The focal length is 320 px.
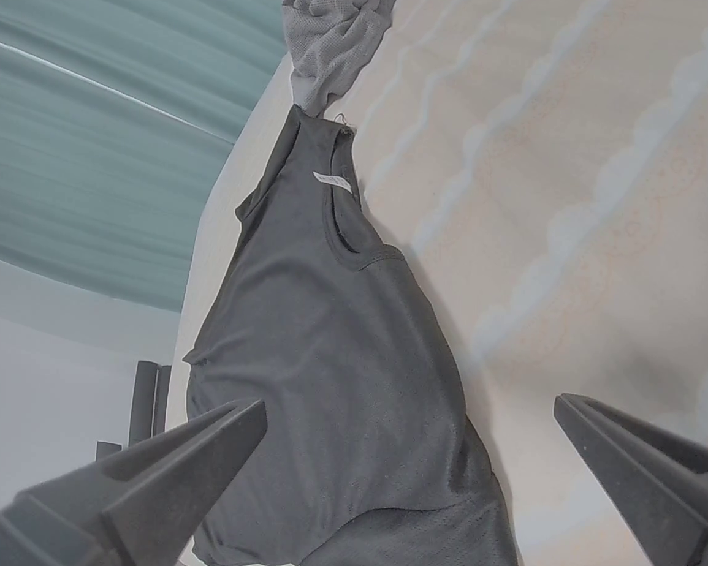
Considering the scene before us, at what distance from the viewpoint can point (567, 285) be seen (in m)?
0.105

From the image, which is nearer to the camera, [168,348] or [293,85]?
[293,85]

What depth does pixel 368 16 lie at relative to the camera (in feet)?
0.969

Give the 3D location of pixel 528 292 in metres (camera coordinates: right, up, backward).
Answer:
(0.072, -0.005, -0.119)

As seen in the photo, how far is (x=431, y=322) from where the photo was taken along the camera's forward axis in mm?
153

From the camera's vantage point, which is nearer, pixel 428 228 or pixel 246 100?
pixel 428 228

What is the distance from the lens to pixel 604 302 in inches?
3.61

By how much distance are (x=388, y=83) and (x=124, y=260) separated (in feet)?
8.351

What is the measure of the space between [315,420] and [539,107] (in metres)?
0.238

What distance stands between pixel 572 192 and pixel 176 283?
2.771m

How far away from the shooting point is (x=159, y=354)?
236.9 cm

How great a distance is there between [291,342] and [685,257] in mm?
274

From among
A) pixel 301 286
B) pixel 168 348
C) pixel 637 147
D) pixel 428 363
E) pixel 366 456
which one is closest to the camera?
pixel 637 147

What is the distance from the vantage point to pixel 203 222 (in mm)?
1367

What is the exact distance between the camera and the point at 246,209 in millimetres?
457

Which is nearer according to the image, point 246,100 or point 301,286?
point 301,286

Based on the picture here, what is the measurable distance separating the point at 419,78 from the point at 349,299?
183 mm

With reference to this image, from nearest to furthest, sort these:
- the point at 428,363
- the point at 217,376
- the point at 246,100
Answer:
the point at 428,363, the point at 217,376, the point at 246,100

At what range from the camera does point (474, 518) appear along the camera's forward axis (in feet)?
0.354

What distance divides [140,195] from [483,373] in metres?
2.225

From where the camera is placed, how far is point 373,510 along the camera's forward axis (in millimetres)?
148

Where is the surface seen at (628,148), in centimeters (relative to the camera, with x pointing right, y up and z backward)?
(10.6, 5.1, -8.8)

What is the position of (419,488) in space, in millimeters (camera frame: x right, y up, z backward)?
(26, -91, -126)
